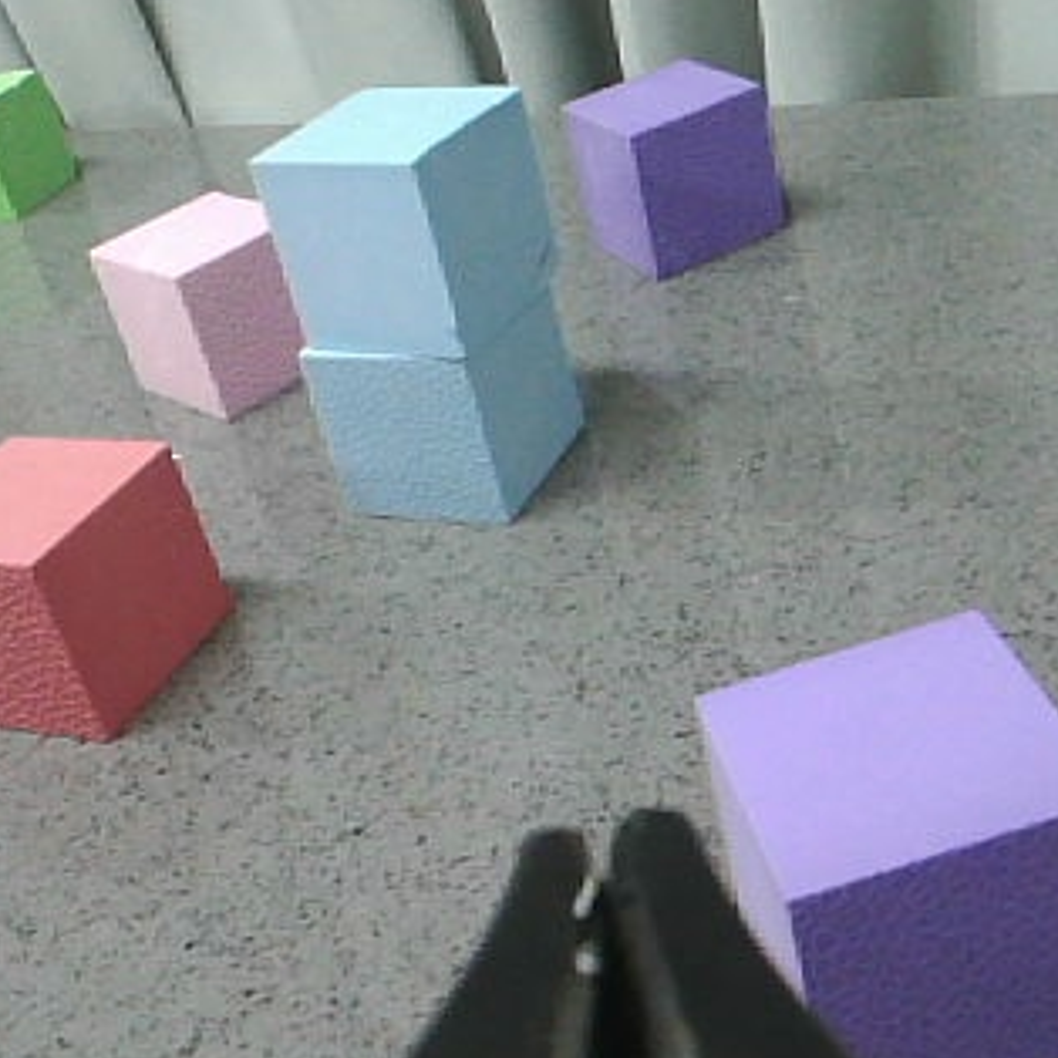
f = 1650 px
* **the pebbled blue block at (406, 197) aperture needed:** 8.2 centimeters.
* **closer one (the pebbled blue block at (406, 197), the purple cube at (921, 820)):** The purple cube.
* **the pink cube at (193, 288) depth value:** 59.3 centimeters.
